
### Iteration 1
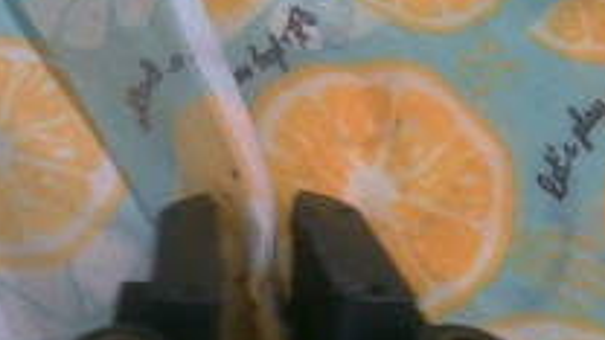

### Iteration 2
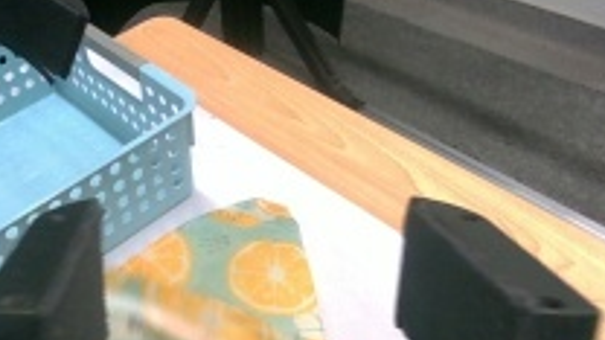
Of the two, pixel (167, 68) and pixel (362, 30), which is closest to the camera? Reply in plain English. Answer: Pixel (167, 68), I think.
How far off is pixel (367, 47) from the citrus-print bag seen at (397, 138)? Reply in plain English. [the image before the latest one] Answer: Around 0.020 m, point to point.
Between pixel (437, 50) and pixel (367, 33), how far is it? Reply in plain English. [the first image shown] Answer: My estimate is 0.014 m.
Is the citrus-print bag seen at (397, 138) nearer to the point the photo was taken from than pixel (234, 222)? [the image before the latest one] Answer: No
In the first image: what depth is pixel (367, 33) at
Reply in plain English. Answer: The depth is 0.133 m.
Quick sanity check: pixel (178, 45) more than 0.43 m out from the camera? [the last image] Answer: Yes
